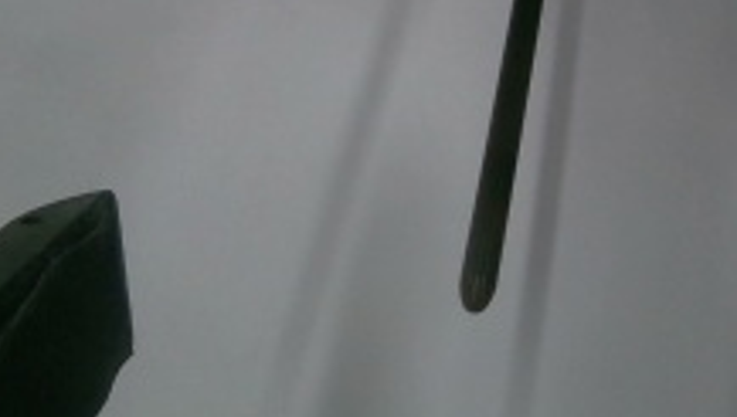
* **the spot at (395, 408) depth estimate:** 17.1 cm
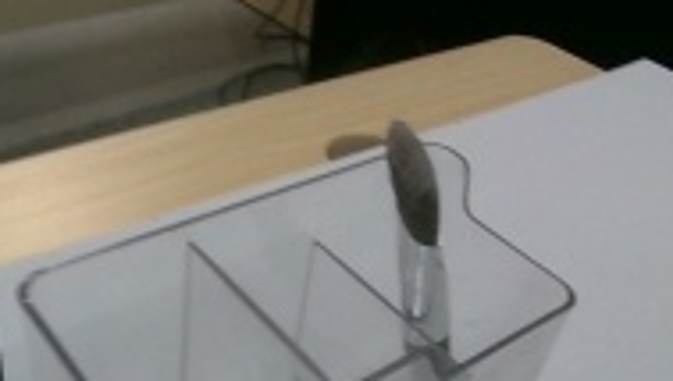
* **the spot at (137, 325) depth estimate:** 17.6 cm
